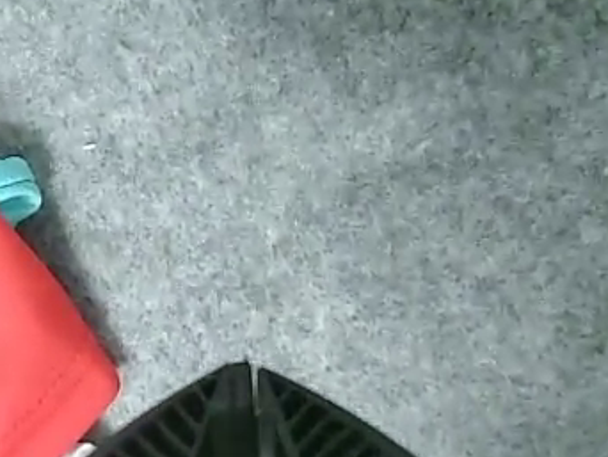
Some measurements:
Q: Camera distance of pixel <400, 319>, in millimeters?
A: Close to 220 millimeters.
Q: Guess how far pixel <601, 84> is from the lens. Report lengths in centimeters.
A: It's roughly 20.6 centimeters from the lens.
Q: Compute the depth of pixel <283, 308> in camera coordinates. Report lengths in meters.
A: Close to 0.221 meters.
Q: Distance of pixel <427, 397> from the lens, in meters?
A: Close to 0.225 meters.
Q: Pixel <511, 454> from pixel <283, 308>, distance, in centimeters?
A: I get 7.8 centimeters.
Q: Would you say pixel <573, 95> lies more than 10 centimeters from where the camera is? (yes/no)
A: yes
